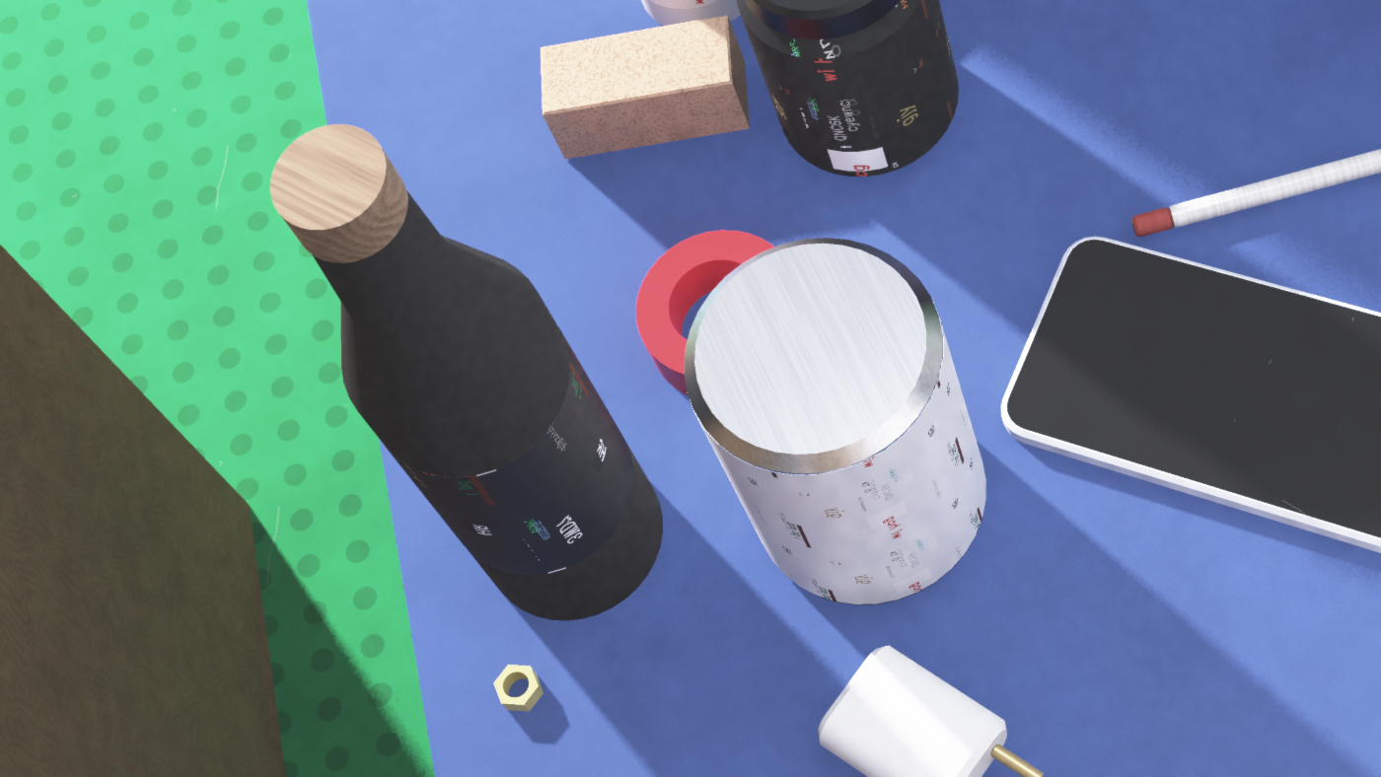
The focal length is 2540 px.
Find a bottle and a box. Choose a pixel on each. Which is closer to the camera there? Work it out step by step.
Bottle: at (472, 387), depth ≈ 68.1 cm
Box: at (644, 87), depth ≈ 85.9 cm
Comparison: 68.1 < 85.9
Closer to the camera: bottle
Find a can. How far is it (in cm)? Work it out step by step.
Position in the image: (838, 418)
Edges: (729, 479), (952, 364)
Span in pixels = √((952 - 729)² + (479 - 364)²) = 251 px
Real span ≈ 7.2 cm
Distance = focal length · real span / span in pixels = 2540 · 7.2 / 251 = 72.9 cm
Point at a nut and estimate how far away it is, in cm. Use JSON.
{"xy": [511, 677], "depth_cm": 80.5}
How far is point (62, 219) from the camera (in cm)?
168.8
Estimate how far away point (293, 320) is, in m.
1.612
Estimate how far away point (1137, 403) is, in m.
0.793
